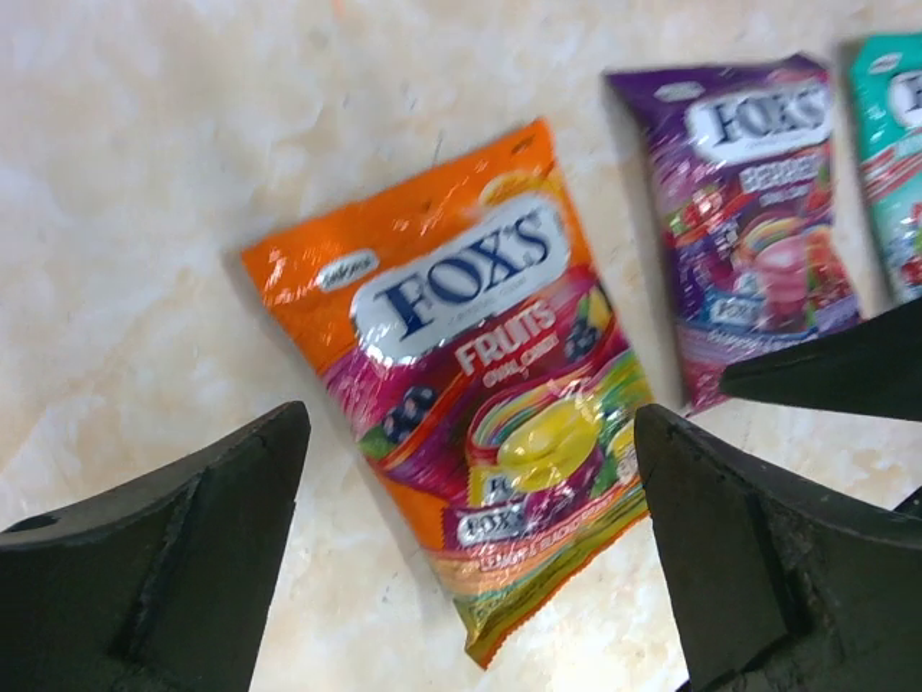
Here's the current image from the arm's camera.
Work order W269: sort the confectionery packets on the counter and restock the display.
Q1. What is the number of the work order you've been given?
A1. W269

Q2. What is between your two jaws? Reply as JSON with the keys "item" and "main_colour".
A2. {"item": "packet", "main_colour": "orange"}

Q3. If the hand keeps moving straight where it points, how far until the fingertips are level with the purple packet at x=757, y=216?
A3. 5.4in

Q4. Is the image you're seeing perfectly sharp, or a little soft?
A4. A little soft

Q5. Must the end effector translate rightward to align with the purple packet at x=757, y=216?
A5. yep

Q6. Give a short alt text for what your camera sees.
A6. Fox's sweet packets on a pale marbled surface

